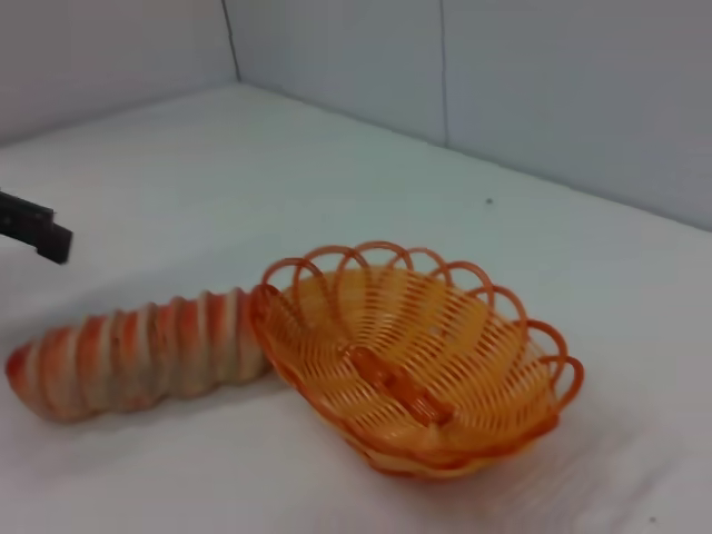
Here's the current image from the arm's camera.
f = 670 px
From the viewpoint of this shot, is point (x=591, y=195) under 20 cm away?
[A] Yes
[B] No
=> B
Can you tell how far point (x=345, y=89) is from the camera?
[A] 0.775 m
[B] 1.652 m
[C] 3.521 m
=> A
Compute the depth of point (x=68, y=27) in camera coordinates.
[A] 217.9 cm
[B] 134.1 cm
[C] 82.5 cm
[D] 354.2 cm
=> C
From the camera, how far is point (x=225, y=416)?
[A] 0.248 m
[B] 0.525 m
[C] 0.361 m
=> C
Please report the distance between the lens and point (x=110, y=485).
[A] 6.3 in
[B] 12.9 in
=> B
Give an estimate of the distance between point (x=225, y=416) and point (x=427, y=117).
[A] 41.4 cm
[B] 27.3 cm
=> A
